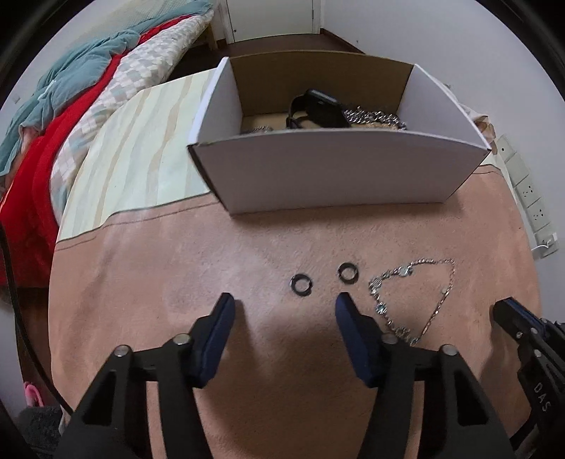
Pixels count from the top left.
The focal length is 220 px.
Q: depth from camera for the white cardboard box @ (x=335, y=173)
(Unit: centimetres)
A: It's roughly 11.5 cm from the lens.
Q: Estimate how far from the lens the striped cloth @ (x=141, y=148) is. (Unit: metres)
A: It's about 0.192 m away.
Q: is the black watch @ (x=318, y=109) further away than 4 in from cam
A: yes
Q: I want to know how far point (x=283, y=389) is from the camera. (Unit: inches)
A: Roughly 4.2 in.
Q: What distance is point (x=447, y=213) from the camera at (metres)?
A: Looks like 0.145 m.
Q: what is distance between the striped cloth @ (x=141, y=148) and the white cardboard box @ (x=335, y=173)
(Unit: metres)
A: I'd say 0.217 m.
